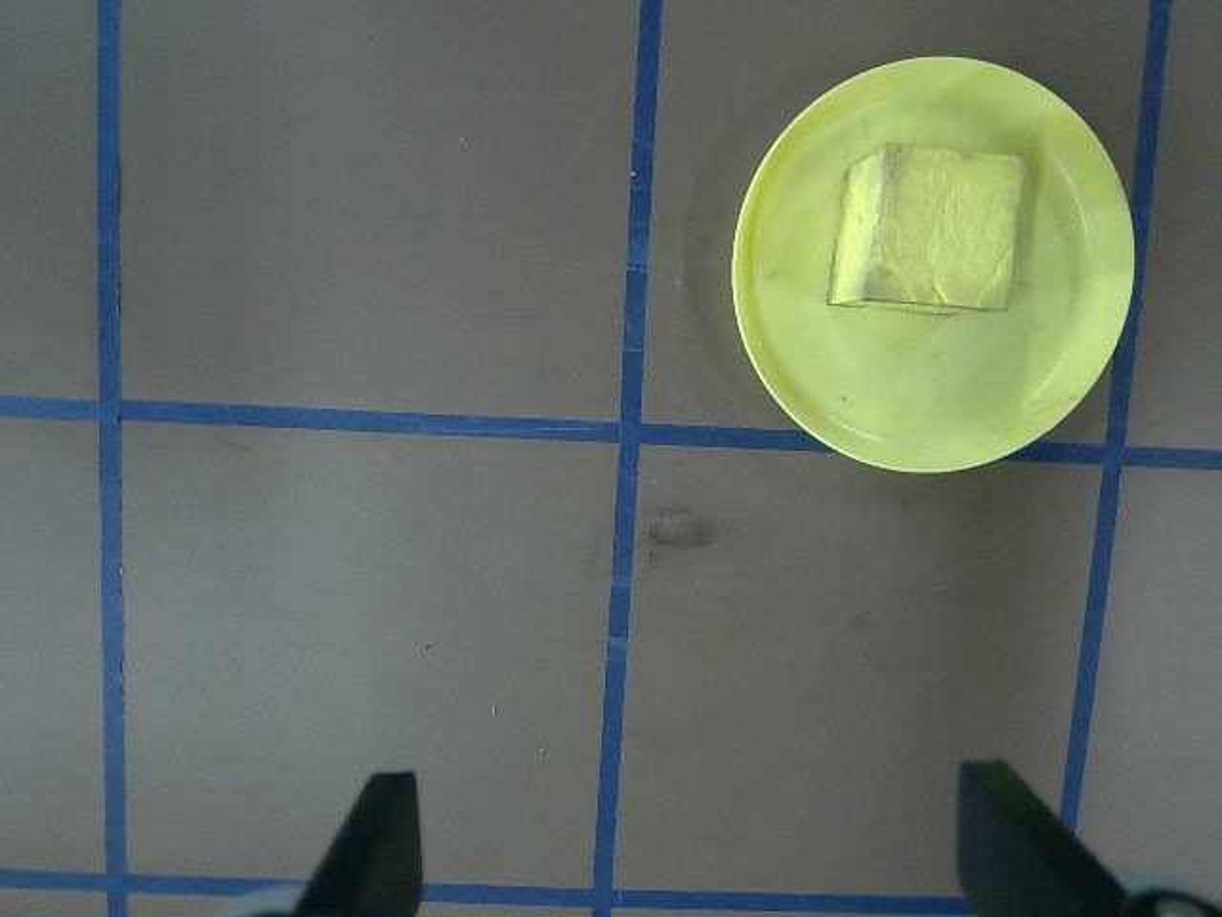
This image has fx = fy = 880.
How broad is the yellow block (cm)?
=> 7.4 cm
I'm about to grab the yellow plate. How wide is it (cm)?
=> 18.6 cm
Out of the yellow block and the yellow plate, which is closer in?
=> the yellow block
